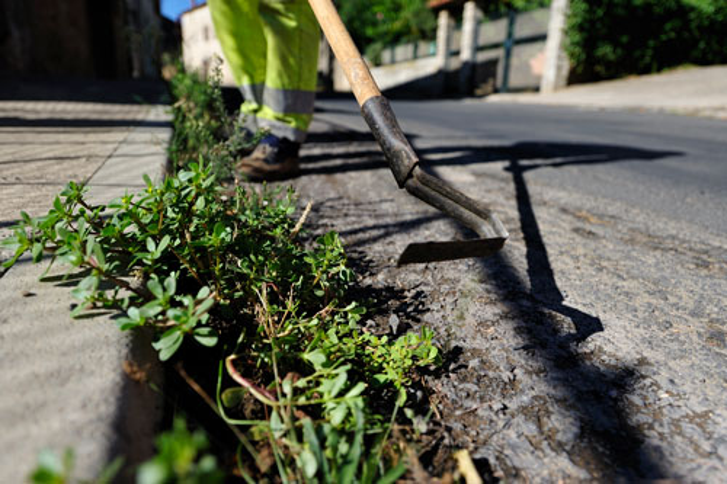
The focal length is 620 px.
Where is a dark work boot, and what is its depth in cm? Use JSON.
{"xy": [271, 160], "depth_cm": 202.4}
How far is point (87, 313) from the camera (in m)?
0.951
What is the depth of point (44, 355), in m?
0.876
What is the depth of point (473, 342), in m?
1.113
